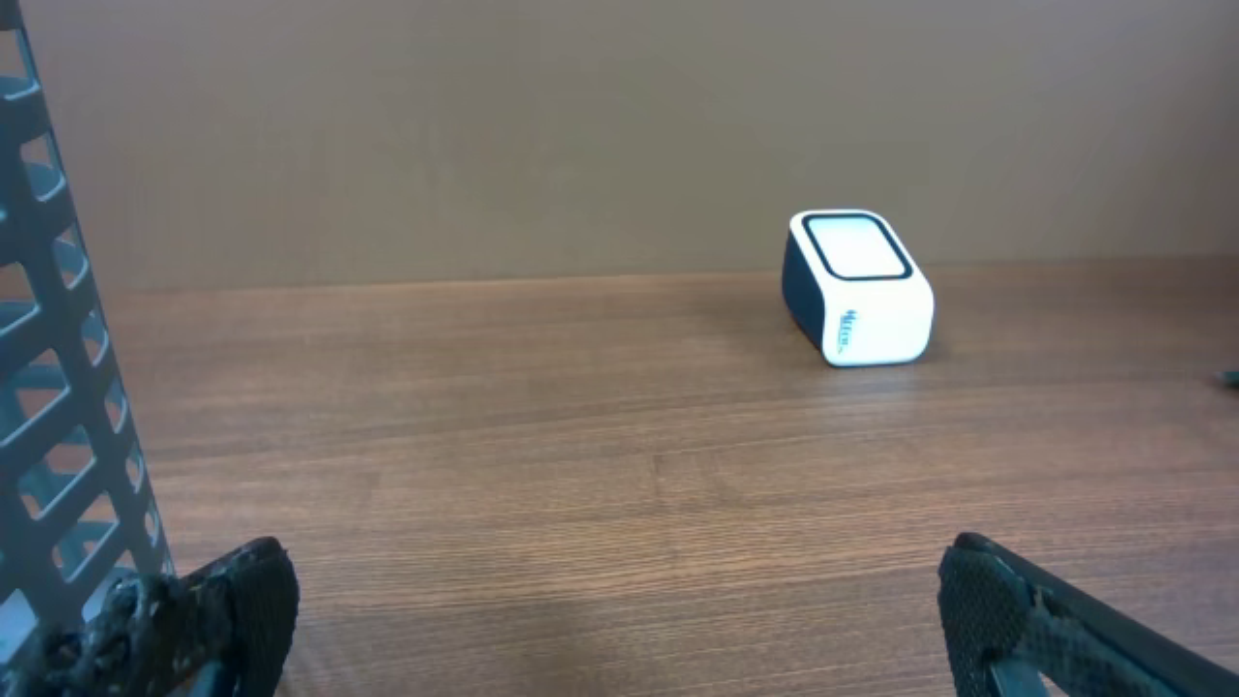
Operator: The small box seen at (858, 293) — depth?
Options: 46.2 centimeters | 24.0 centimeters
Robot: 46.2 centimeters
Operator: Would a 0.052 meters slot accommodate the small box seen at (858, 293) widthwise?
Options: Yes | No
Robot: No
